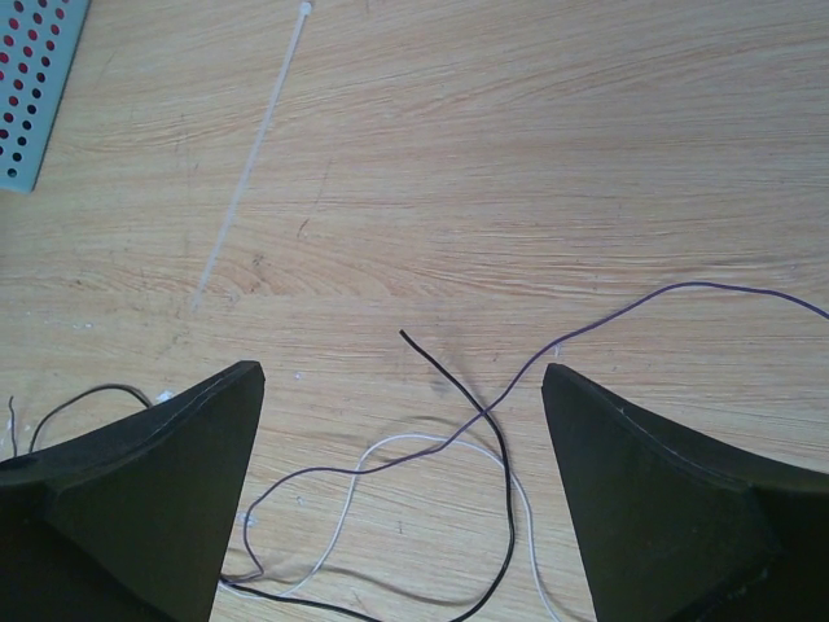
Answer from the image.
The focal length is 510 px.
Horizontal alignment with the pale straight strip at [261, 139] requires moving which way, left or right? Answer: My answer: left.
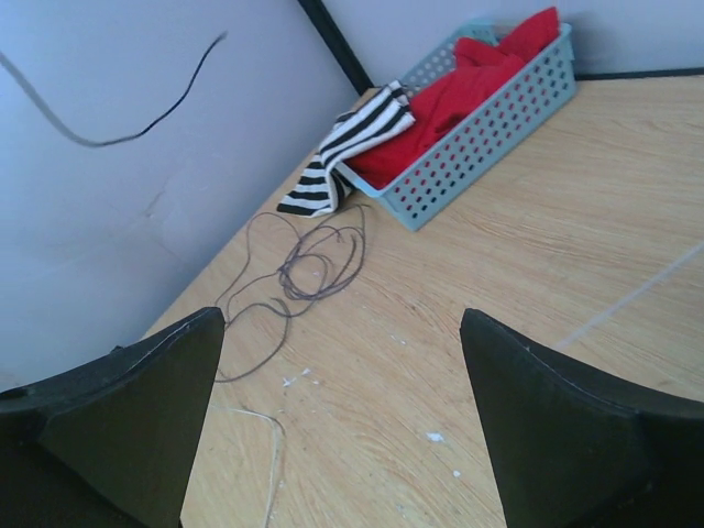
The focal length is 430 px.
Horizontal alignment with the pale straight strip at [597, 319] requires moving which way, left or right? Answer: My answer: right.
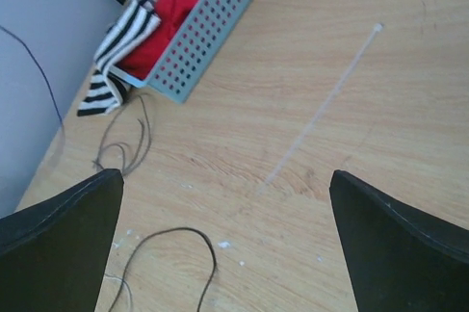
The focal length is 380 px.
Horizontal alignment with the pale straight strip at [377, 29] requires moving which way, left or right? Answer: My answer: right.
